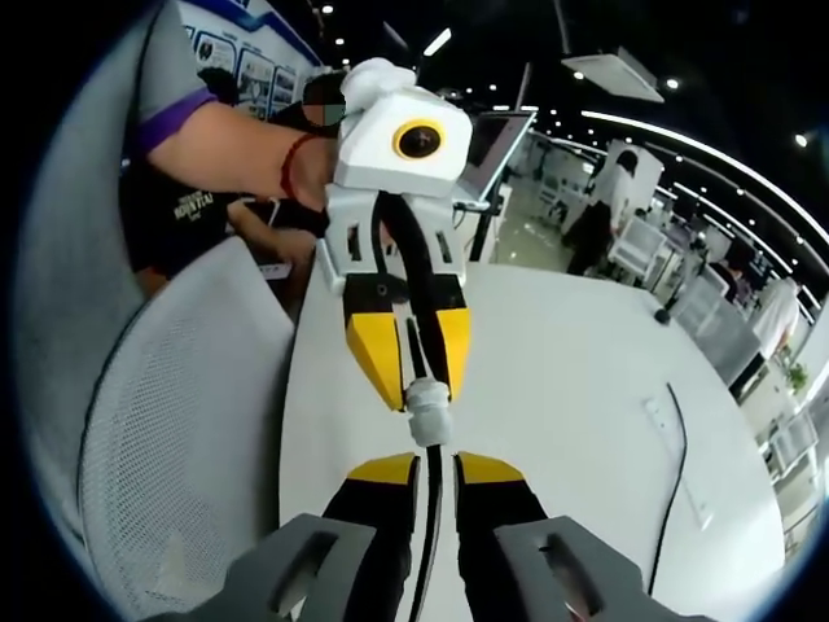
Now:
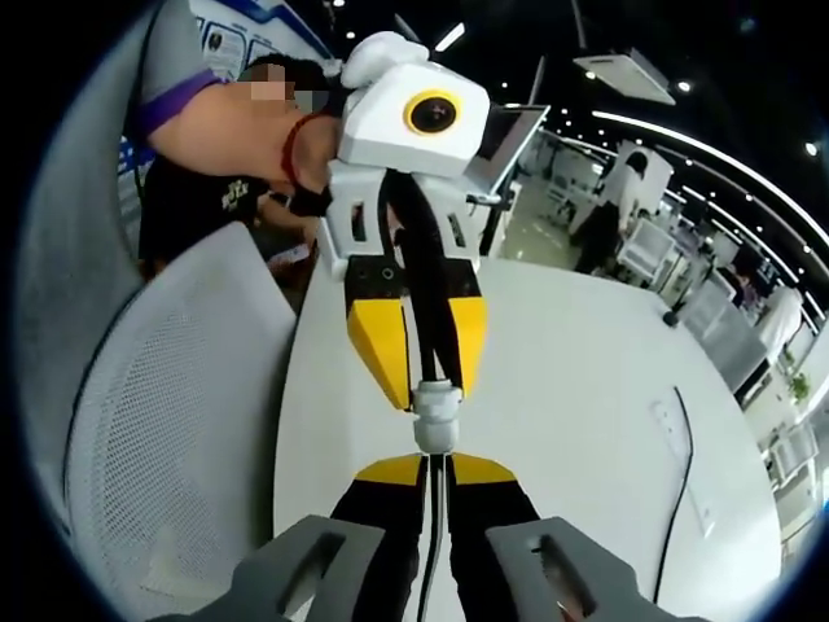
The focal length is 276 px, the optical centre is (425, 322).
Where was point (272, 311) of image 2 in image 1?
[272, 322]
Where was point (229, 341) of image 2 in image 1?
[233, 351]
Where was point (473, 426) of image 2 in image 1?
[465, 423]
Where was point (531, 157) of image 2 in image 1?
[522, 159]
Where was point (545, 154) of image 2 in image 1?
[536, 156]
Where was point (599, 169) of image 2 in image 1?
[589, 168]
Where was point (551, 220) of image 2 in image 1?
[542, 222]
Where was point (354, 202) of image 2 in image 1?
[350, 224]
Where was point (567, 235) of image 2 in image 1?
[560, 235]
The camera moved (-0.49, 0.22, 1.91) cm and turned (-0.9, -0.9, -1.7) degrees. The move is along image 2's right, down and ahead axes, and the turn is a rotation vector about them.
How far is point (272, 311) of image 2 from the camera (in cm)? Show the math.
Same point in image 1: (272, 322)
Lens distortion: too large to triangulate
Estimated depth: about 32.7 cm
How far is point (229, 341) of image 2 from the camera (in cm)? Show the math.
Same point in image 1: (233, 351)
Lens distortion: too large to triangulate
Estimated depth: about 24.4 cm
